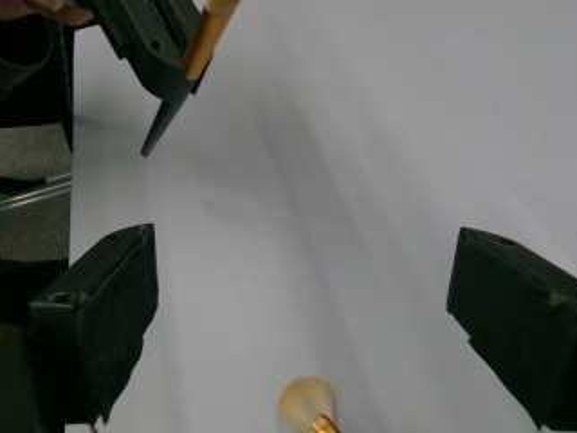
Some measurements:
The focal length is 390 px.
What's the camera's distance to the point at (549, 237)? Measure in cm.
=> ~22.9 centimeters
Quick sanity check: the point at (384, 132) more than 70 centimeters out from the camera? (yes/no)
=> no
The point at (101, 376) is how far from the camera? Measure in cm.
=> ~6.6 centimeters
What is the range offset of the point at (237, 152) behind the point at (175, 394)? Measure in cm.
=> ~9.9 centimeters
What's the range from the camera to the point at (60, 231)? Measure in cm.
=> ~100.8 centimeters
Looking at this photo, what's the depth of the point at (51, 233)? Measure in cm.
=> ~100.8 centimeters
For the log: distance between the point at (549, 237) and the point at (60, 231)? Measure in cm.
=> ~108.6 centimeters
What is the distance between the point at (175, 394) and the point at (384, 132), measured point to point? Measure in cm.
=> ~22.1 centimeters
